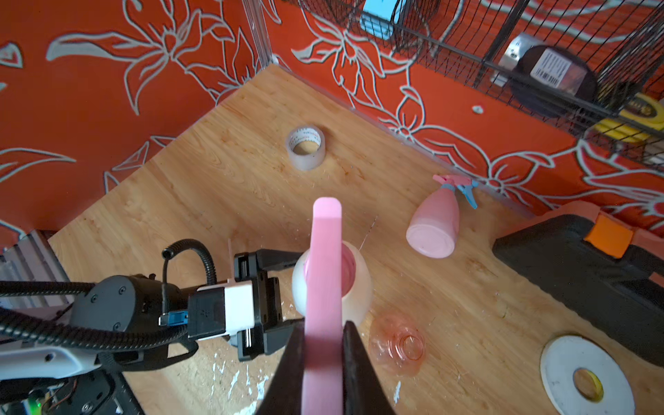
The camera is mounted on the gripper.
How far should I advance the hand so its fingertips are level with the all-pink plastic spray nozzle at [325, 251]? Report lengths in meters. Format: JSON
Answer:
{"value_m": 0.016}
